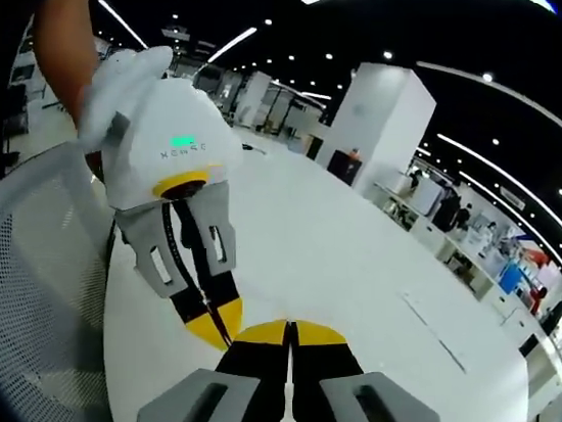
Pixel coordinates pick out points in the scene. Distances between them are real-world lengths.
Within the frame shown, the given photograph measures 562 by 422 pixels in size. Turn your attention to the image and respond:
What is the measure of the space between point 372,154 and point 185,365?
2.734m

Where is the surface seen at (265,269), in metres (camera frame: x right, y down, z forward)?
(-0.028, 0.100, 0.360)

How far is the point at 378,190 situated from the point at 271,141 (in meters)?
1.820

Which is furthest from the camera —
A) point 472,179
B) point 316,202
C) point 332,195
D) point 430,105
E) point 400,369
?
point 472,179

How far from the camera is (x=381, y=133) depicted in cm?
234.4

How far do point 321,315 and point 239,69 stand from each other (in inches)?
246.80

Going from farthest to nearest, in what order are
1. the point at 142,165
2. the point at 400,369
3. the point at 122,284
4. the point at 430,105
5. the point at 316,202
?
the point at 430,105
the point at 316,202
the point at 400,369
the point at 122,284
the point at 142,165

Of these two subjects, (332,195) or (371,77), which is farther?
(371,77)

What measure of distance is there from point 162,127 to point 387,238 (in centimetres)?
88.8

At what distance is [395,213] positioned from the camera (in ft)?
8.678

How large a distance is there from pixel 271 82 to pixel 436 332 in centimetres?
609.8

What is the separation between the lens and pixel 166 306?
0.710 feet

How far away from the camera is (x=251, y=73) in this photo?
4873 millimetres

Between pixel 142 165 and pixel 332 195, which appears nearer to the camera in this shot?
pixel 142 165

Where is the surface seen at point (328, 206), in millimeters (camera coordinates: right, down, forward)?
(181, -16, 810)

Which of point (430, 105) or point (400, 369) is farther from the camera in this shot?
point (430, 105)

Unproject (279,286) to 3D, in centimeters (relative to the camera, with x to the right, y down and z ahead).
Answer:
(-0.3, 12.3, 33.7)

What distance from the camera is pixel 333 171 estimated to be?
2.716 m

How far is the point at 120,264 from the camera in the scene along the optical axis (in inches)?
8.96

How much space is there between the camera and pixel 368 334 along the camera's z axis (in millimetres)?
303

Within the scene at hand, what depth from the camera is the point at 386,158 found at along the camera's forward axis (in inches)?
101.79

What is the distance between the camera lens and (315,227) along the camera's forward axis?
597mm

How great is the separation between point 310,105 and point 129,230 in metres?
6.215
